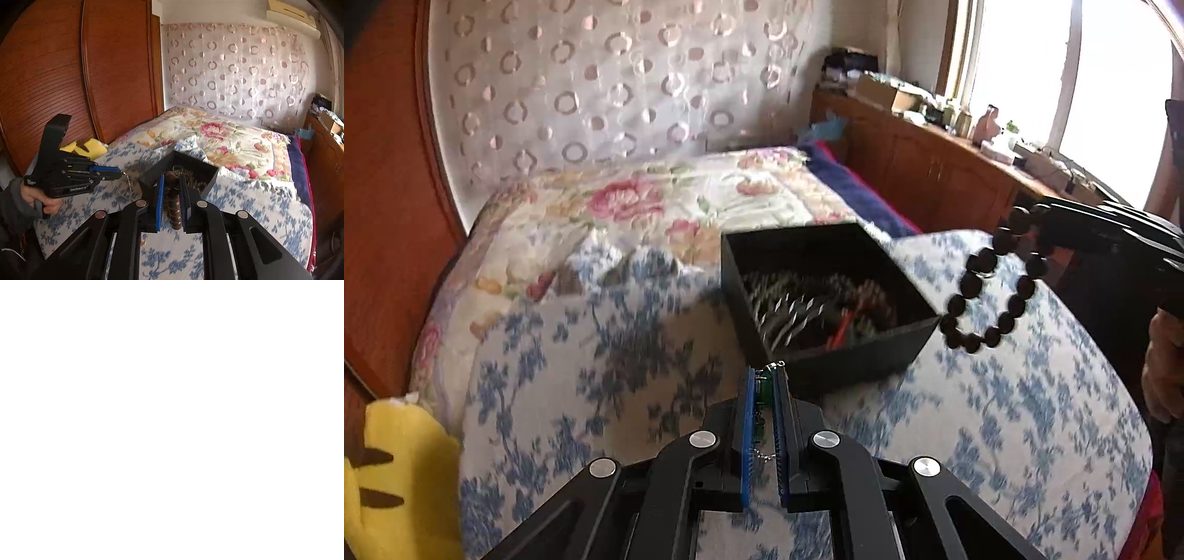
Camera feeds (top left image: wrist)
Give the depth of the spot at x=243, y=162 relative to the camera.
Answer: 2.4ft
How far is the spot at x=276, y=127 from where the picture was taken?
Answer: 4.9ft
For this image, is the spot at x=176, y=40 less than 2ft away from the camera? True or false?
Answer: false
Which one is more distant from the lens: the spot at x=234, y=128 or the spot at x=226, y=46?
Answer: the spot at x=226, y=46
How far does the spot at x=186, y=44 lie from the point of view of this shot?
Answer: 5.4ft
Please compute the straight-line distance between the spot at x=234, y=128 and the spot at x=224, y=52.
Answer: 4.0ft
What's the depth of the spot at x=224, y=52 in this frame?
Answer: 4.7ft
